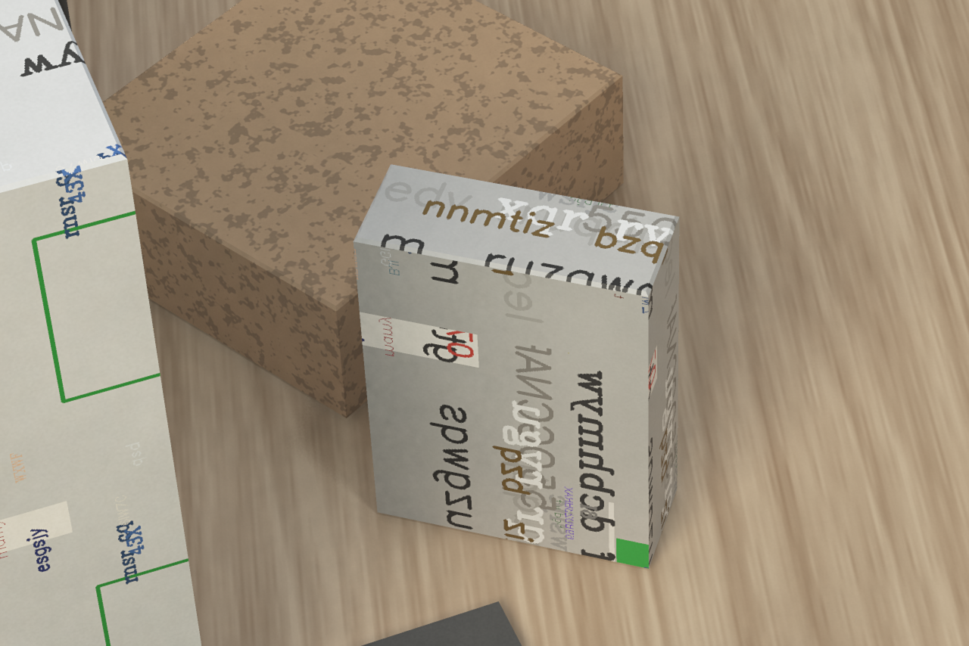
[request] What distance separates the surface at <60, 420> from the camera?
[A] 377 mm
[B] 614 mm
[reply] B
[request] the depth at the box at pixel <315, 146>?
[A] 833 mm
[B] 479 mm
[reply] A
[request] Less than 1000 mm from the camera: is that where the surface at <78, 496> is?
[A] Yes
[B] No
[reply] A
[request] Where along the depth axis is the surface at <834, 16>, counting from the camera?
[A] 923 mm
[B] 519 mm
[reply] A
[request] how far the surface at <509, 93> from the box at pixel <315, 146>
[A] 30 mm
[B] 17 mm
[C] 53 mm
[reply] C
